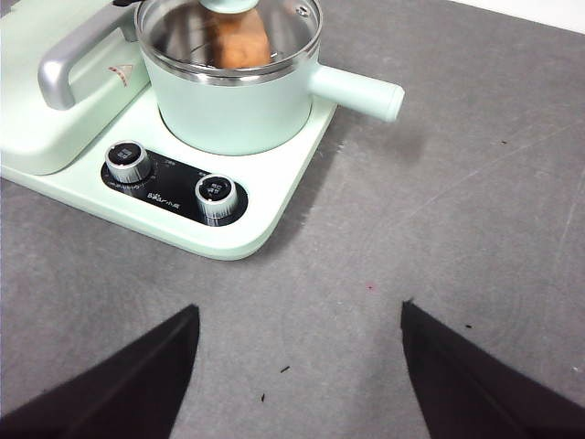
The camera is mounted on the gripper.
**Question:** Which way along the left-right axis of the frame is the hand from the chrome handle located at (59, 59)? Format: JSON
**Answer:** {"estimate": "right"}

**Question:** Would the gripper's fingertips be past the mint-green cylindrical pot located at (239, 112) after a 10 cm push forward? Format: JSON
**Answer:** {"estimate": false}

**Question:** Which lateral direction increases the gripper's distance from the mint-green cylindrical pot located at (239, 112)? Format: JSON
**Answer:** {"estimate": "right"}

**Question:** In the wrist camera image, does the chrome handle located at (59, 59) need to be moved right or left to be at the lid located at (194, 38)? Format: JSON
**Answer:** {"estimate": "right"}

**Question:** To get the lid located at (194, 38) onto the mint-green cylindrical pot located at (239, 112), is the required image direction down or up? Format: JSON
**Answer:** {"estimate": "down"}

